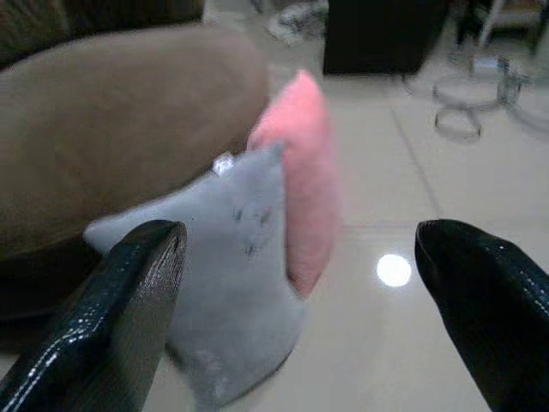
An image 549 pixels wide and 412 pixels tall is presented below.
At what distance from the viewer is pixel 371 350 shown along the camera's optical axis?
644 mm

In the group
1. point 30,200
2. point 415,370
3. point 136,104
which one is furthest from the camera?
point 415,370

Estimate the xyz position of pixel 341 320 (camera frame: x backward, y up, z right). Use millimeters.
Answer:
(-685, -231, 135)

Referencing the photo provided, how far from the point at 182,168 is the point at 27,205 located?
7.00 inches

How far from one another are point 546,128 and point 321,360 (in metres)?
1.058

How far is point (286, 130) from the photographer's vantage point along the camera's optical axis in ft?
1.744

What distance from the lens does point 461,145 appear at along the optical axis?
105.3 cm

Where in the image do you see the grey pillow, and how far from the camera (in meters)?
(232, 284), 0.439 meters

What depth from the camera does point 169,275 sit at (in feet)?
0.296

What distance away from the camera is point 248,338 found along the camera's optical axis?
0.498m

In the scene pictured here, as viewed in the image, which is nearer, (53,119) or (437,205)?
(53,119)

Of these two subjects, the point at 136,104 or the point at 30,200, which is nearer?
the point at 30,200

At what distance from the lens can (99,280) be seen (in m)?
0.065

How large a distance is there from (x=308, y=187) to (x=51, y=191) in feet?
1.186

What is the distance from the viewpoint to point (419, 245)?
0.345 feet

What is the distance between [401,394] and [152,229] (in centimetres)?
64.7

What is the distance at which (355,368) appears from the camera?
0.624 metres

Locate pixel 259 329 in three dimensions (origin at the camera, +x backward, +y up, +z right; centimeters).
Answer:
(-51.0, -18.5, -2.0)
